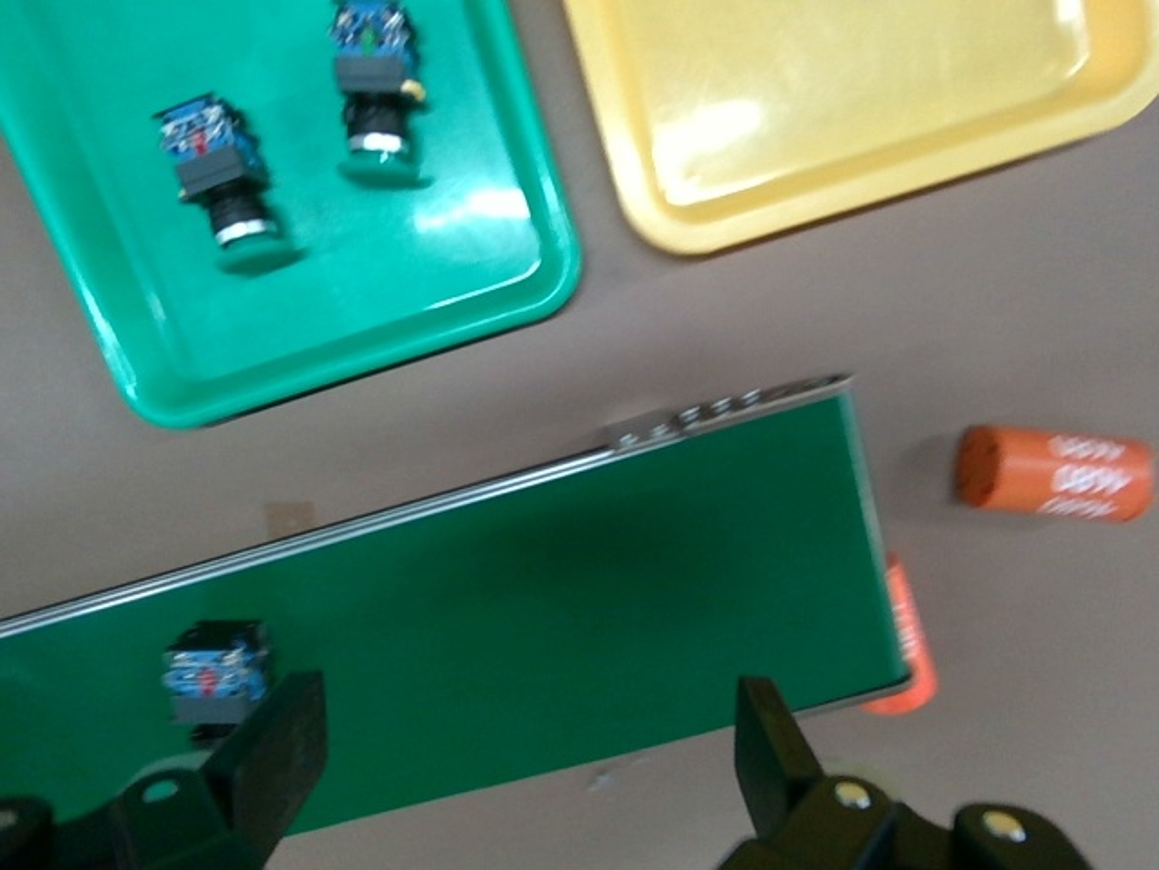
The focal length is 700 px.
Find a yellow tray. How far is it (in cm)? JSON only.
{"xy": [870, 129], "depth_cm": 35.1}
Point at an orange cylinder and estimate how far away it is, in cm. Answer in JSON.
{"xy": [1051, 472], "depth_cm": 34.7}
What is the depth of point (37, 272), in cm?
37.6
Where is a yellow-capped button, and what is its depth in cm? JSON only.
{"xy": [216, 667], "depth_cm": 32.7}
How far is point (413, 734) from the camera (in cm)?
35.2
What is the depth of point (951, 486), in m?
0.393
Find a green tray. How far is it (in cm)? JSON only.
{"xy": [524, 270], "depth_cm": 36.9}
